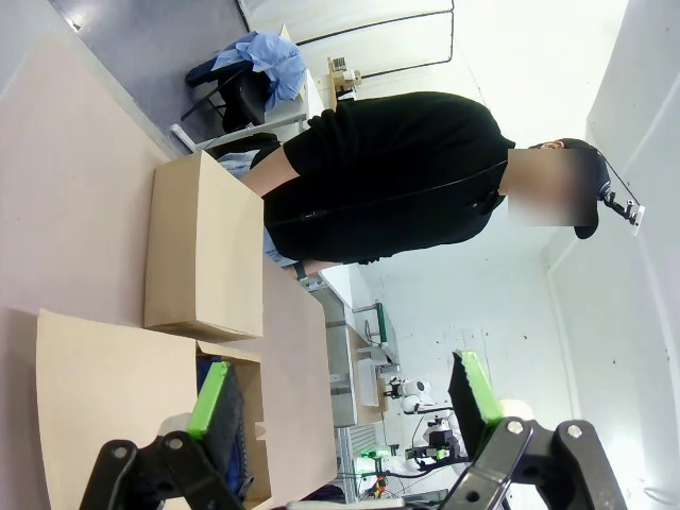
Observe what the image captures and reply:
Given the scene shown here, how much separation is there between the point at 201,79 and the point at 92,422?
2.259 m

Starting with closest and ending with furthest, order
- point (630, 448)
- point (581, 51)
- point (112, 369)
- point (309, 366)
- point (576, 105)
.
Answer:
point (112, 369) → point (309, 366) → point (630, 448) → point (581, 51) → point (576, 105)

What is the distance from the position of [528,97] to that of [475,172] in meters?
3.053

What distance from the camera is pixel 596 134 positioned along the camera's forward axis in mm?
2708

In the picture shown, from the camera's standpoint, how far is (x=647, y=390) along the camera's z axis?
1974 mm

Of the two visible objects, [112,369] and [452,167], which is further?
[452,167]

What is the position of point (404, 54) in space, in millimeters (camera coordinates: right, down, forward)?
(627, -2002, 3347)

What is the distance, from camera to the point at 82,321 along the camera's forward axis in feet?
0.963

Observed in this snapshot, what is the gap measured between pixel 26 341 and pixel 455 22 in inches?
132.45

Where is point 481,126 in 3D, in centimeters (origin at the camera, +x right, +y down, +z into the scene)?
(29.3, -27.6, 72.7)

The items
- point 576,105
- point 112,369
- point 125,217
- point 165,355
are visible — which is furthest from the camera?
point 576,105

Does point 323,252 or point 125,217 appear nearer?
point 125,217

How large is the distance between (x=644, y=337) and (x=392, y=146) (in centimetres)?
260.2

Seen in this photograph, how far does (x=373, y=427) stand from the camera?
2.552 meters

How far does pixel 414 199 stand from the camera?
78.3cm

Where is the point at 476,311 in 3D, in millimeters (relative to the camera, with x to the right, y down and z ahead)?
(1445, 541, 3879)

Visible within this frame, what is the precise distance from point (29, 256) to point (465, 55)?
3.433 metres

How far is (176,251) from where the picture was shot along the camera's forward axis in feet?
1.502

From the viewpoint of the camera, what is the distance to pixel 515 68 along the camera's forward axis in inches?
112.33

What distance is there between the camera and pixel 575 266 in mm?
3272

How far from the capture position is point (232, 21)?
2891 millimetres

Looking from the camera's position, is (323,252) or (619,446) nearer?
(323,252)

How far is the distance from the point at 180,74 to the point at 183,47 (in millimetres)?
254
